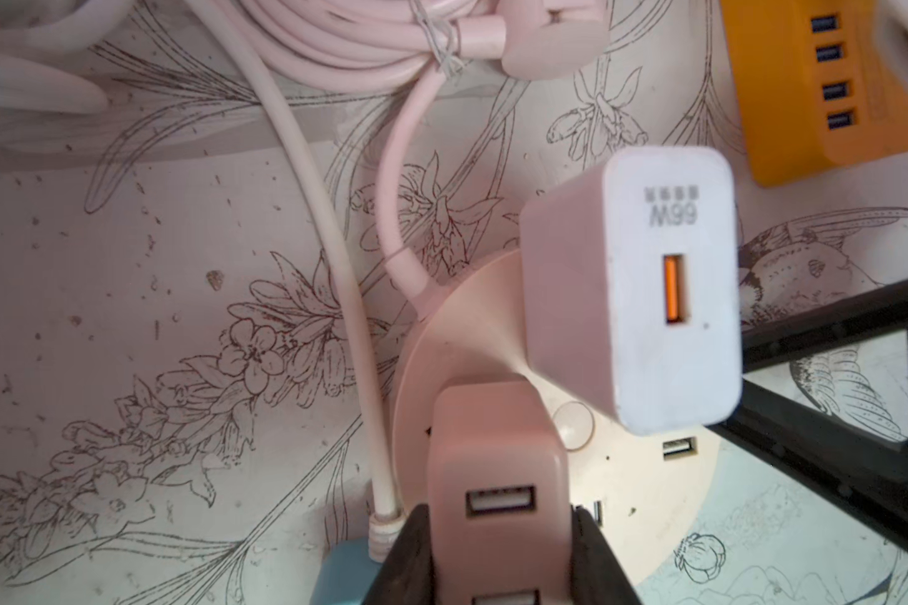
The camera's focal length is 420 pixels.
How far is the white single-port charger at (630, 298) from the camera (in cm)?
7.1
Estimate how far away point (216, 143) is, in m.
0.14
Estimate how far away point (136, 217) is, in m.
0.13
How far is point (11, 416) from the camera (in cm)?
12.8
